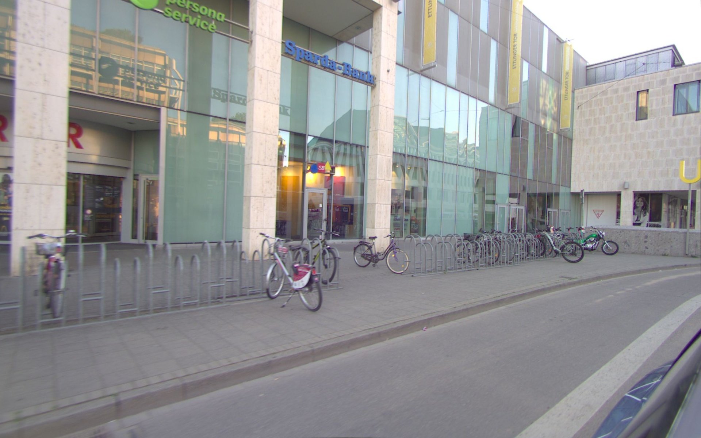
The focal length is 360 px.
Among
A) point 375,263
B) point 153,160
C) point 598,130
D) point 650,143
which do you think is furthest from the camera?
point 598,130

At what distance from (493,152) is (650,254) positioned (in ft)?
38.0

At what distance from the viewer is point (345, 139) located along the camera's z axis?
17.0m

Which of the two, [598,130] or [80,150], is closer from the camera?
[80,150]

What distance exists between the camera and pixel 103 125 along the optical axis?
12678 mm

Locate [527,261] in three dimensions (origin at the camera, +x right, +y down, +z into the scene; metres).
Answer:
(6.17, 1.52, 12.31)

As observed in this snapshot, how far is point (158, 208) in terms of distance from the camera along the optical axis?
38.9 feet

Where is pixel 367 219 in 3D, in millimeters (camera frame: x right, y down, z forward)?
(834, 186, 14019)

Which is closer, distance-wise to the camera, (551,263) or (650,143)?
(551,263)

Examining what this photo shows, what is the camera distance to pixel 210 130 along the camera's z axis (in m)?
13.0

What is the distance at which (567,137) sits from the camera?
118 ft

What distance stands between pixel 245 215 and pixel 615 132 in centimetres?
3604

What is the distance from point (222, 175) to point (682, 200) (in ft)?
149

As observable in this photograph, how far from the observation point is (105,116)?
11.9 m

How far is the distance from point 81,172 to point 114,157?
3.72ft

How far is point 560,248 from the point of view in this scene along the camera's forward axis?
43.2ft

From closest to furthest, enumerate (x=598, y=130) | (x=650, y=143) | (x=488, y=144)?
(x=488, y=144) → (x=650, y=143) → (x=598, y=130)

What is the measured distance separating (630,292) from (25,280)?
1057 centimetres

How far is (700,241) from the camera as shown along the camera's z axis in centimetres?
1614

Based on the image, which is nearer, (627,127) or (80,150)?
(80,150)

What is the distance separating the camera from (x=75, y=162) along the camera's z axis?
484 inches

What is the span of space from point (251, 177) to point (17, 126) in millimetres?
5096

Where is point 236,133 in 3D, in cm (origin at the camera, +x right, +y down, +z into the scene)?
(-410, -295, 1365)
